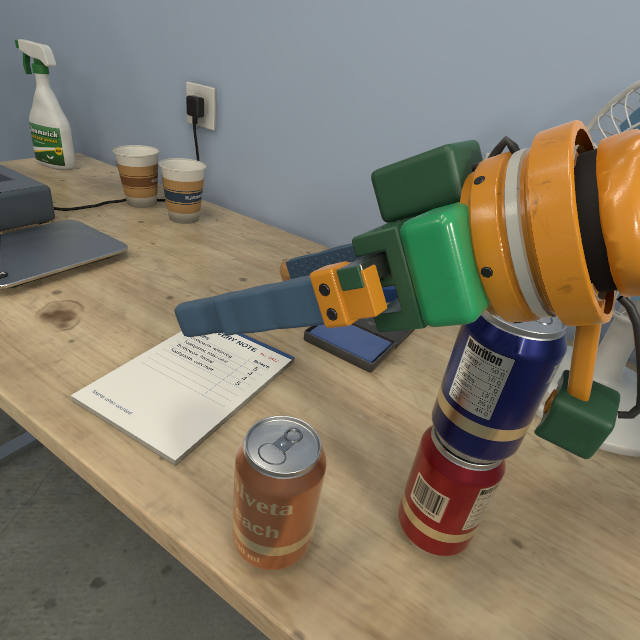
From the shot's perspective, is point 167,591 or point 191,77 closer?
point 191,77

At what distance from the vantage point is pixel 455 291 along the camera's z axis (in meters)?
0.16

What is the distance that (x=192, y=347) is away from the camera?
0.59 meters

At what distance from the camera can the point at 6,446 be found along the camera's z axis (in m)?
1.42

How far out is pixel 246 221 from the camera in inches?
39.71

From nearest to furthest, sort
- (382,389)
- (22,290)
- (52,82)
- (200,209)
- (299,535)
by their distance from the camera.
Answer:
1. (299,535)
2. (382,389)
3. (22,290)
4. (200,209)
5. (52,82)

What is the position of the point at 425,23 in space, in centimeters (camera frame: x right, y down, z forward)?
(16.0, -45.0, 70.5)

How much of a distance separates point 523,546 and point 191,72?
1032 millimetres

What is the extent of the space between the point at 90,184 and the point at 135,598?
1.00 metres

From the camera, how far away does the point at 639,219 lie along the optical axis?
0.13 m

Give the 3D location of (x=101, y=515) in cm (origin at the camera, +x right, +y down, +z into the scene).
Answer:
(-61.0, 54.6, 129.9)

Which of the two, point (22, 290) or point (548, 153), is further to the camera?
point (22, 290)

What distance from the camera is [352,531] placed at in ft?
1.33

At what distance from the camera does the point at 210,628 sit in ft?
3.59

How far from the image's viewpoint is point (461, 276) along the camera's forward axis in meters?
0.15

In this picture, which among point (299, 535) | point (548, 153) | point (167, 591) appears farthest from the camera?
point (167, 591)

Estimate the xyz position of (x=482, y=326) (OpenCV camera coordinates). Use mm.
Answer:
(102, 4, 292)

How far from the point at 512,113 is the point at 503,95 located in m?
0.03

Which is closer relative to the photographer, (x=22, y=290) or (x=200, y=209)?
(x=22, y=290)

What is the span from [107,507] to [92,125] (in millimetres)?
1054

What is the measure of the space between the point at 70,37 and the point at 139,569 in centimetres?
135.0

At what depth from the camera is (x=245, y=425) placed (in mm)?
497

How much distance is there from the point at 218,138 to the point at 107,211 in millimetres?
283
